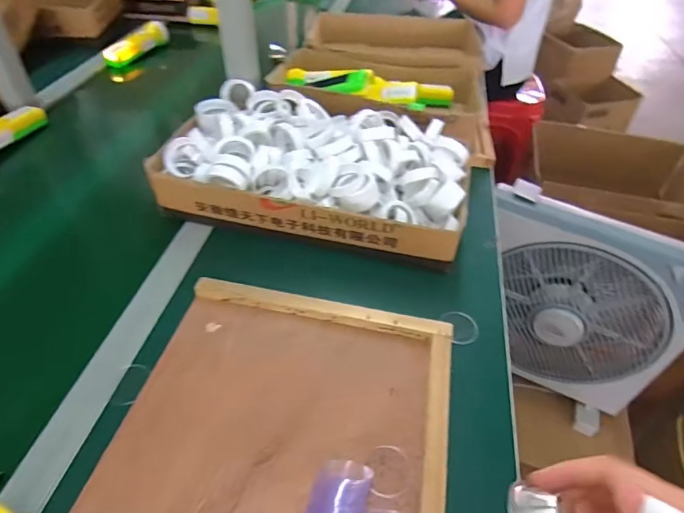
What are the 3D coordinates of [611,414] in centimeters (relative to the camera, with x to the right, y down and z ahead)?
(52.3, 30.8, 86.6)

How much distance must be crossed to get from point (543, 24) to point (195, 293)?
130.8cm

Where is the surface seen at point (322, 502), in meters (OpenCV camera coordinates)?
(-0.016, 0.198, 0.358)

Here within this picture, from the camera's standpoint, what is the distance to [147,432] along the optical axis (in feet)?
1.337

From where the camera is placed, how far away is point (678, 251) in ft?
2.110

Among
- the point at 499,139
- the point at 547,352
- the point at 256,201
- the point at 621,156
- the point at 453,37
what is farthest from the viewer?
the point at 499,139

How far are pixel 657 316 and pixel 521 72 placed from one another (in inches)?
37.42

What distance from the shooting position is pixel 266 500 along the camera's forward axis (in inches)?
14.95

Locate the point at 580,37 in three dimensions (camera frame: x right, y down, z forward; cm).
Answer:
(123.1, -112.9, 229.4)

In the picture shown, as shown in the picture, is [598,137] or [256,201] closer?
[256,201]

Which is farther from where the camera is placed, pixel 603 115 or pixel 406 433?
pixel 603 115

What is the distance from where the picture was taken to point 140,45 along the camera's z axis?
1019mm

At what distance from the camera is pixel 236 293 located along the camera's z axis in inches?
20.65

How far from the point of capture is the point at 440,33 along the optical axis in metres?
1.026

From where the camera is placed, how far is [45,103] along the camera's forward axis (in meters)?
0.855

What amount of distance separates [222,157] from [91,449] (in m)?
0.352

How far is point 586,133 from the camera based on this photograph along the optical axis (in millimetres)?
1468

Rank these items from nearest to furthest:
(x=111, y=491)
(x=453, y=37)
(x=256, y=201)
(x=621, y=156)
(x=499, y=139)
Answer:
(x=111, y=491) < (x=256, y=201) < (x=453, y=37) < (x=621, y=156) < (x=499, y=139)

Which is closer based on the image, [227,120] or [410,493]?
[410,493]

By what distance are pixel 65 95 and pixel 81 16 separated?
0.253 metres

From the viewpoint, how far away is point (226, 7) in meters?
0.632

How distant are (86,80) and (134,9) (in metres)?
0.365

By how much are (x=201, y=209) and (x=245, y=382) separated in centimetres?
25.2
